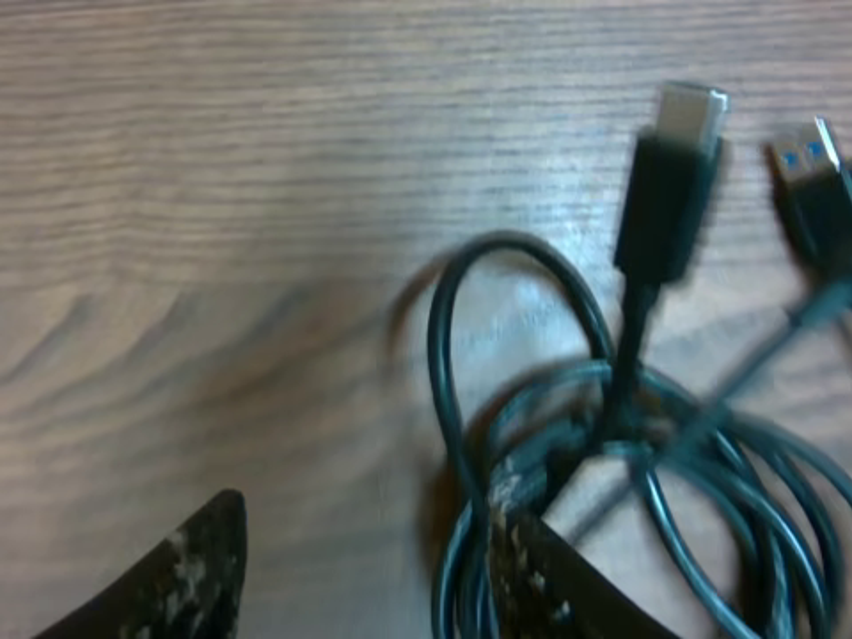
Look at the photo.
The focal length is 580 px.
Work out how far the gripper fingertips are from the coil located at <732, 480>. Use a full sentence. The coil located at <732, 480> lies roughly 11.0 cm from the fingertips.
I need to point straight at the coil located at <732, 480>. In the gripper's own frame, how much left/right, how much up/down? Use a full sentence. The alignment correction needed for the coil located at <732, 480> in the gripper frame is 9.4 cm to the right and 3.2 cm down.
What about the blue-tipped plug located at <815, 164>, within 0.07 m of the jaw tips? No
